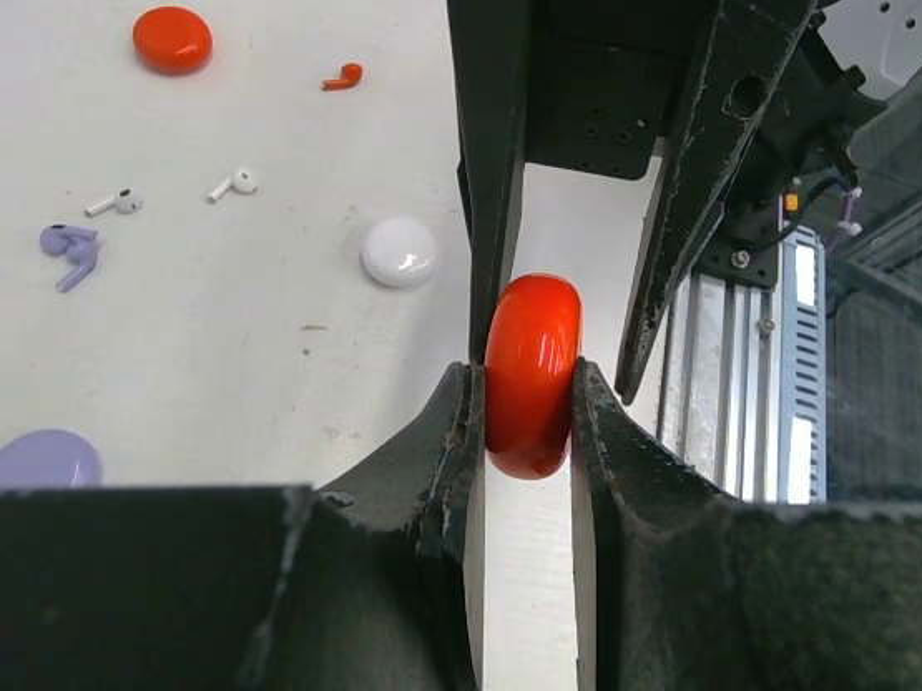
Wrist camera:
Operator: What forward distance along the tool axis separates the fingertips from the lilac disc seen at (42, 459)?
Robot: 6.2 centimetres
Operator: Relative to where the hand is now, is the lilac disc seen at (42, 459) left or right?
Robot: left
Operator: my fingertips and the red disc seen at (534, 341), less than 3 centimetres apart? (Y/N)
Robot: Y
